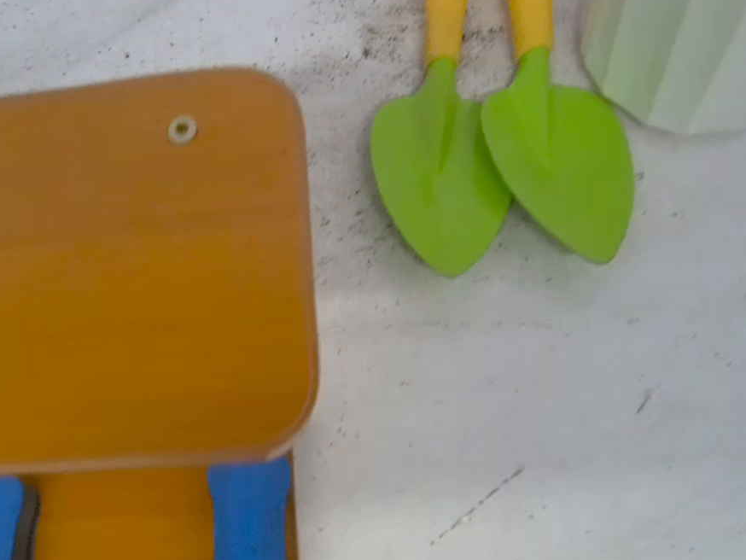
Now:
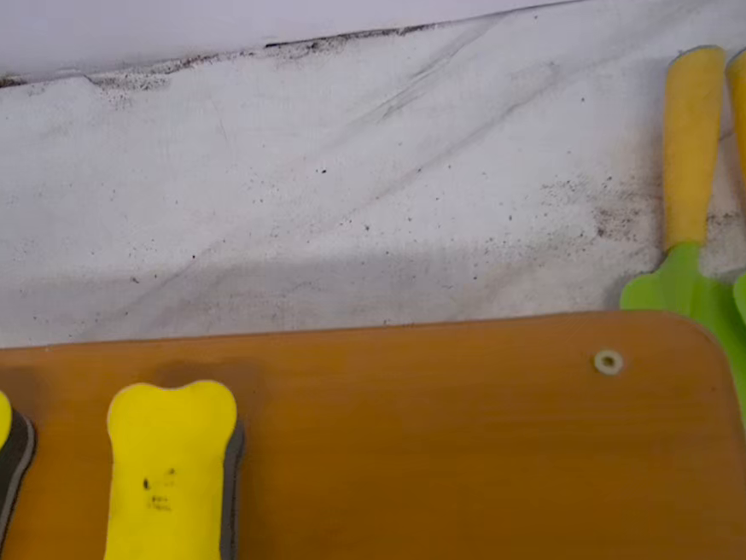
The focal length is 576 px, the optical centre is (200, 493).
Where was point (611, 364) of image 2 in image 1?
[184, 133]
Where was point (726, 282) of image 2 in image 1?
[479, 103]
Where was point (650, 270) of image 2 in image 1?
[410, 92]
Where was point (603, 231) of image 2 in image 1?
[369, 52]
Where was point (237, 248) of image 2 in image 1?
out of view
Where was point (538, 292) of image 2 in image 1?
hidden
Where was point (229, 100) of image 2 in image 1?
out of view
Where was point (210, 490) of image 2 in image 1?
out of view
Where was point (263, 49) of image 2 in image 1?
out of view
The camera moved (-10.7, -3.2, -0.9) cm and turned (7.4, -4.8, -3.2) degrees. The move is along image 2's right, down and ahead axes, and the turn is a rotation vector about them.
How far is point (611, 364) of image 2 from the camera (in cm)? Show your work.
In image 1: (184, 133)
Lens distortion: small, but non-square pixels can throw off triangulation
Depth ≈ 16.9 cm
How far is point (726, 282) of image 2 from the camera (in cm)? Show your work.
In image 1: (479, 103)
Lens distortion: small, but non-square pixels can throw off triangulation
Depth ≈ 31.5 cm
